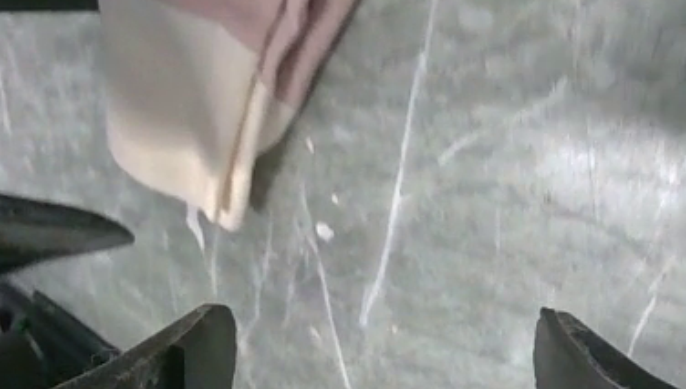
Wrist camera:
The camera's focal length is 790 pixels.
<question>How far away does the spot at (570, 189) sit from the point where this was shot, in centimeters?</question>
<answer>~17.1 cm</answer>
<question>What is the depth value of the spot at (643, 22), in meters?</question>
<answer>~0.145 m</answer>
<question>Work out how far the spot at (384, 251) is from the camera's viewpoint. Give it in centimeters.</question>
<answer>~23.3 cm</answer>
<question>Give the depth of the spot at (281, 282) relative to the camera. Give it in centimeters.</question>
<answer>~28.7 cm</answer>
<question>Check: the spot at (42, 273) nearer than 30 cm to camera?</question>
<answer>no</answer>
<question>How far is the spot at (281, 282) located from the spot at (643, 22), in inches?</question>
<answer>~6.9 in</answer>
